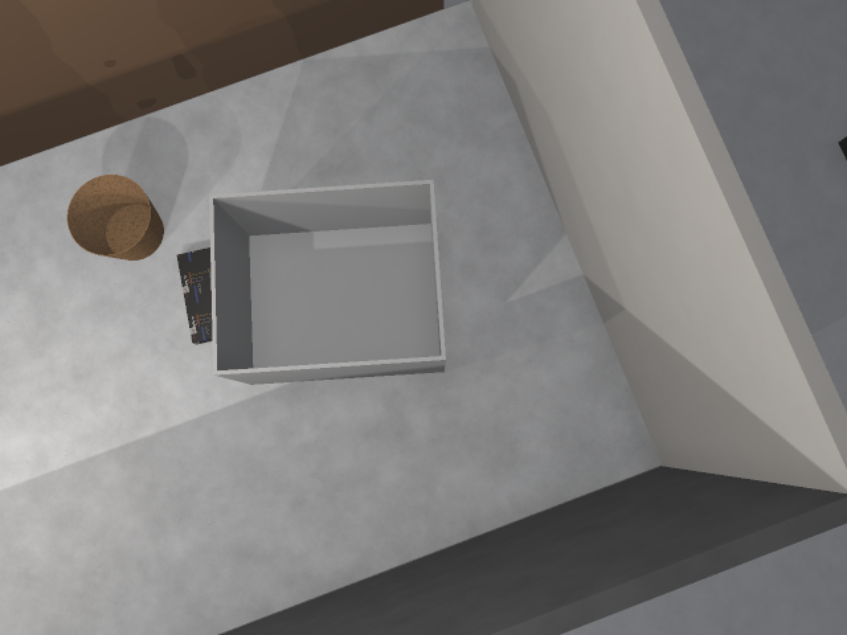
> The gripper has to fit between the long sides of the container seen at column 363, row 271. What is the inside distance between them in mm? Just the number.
240
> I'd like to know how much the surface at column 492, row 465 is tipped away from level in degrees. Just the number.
0
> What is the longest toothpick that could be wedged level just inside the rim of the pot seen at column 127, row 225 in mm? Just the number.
127
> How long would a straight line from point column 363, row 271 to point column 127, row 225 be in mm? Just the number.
402
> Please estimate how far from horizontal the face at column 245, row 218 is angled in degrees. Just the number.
90
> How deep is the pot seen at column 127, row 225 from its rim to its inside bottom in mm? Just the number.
101
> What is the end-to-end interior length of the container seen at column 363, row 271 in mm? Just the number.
301
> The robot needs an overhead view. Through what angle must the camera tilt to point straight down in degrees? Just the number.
9
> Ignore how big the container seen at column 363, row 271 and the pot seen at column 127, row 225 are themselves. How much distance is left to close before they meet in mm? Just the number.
122
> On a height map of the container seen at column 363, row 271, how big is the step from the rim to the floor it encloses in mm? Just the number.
204
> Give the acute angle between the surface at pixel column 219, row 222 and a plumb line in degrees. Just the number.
1
